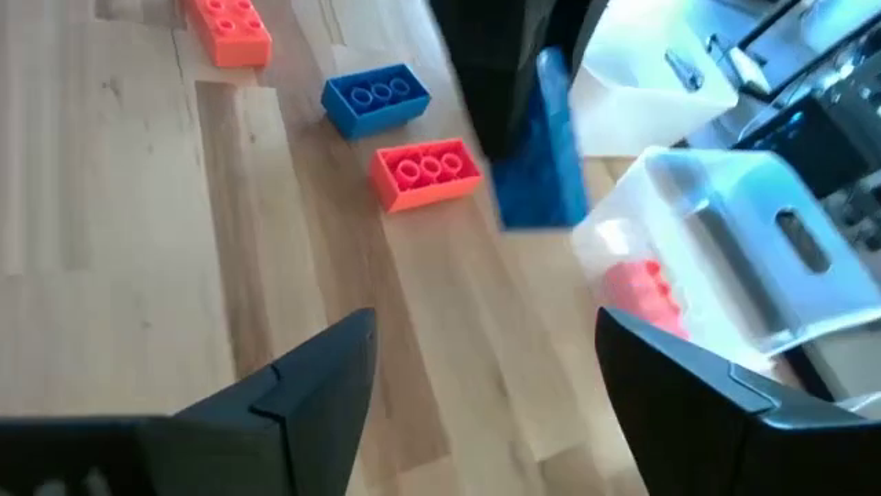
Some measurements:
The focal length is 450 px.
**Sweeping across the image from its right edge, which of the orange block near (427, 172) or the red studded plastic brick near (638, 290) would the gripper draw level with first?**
the red studded plastic brick

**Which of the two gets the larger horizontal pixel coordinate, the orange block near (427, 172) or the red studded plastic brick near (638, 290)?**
the red studded plastic brick

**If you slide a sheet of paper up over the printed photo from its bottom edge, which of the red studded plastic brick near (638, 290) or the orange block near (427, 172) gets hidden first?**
the red studded plastic brick

